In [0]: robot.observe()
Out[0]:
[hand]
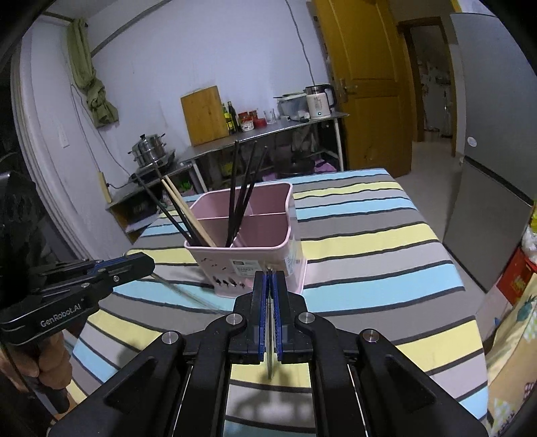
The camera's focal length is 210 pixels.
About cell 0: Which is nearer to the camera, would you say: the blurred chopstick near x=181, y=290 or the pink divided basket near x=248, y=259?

When the blurred chopstick near x=181, y=290 and the pink divided basket near x=248, y=259 are compared by distance to the camera, the closer is the pink divided basket.

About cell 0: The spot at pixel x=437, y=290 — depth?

The camera depth at the spot at pixel x=437, y=290 is 0.203 m.

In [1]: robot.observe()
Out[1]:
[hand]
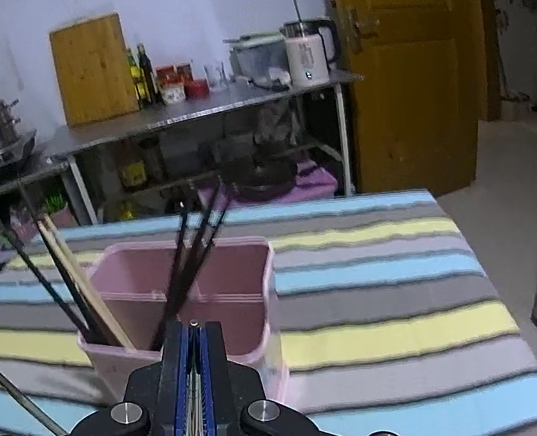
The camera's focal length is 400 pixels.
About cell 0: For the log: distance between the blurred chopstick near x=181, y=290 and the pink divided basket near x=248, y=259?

A string stretched from the blurred chopstick near x=181, y=290 to the pink divided basket near x=248, y=259 would measure 0.188 m.

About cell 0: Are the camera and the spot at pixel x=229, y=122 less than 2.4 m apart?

yes

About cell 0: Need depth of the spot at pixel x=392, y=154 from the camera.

The distance between the lens and the spot at pixel x=392, y=154 is 1.589 m.

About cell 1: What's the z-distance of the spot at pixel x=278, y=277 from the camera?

The image puts the spot at pixel x=278, y=277 at a depth of 0.474 m.

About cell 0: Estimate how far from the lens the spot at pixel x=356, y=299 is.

The distance between the lens and the spot at pixel x=356, y=299 is 0.249 m.

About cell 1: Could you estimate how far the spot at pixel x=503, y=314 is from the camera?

The spot at pixel x=503, y=314 is at a depth of 0.353 m.

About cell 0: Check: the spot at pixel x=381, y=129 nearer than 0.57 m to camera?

no

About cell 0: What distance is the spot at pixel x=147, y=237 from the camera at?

The depth of the spot at pixel x=147, y=237 is 0.531 m.

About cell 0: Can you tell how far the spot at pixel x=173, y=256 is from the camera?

The spot at pixel x=173, y=256 lies at roughly 0.435 m from the camera.

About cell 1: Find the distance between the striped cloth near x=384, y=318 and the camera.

The z-distance from the camera to the striped cloth near x=384, y=318 is 0.390 m.

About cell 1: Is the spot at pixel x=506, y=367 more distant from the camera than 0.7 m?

no

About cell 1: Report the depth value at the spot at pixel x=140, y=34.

The spot at pixel x=140, y=34 lies at roughly 1.486 m from the camera.

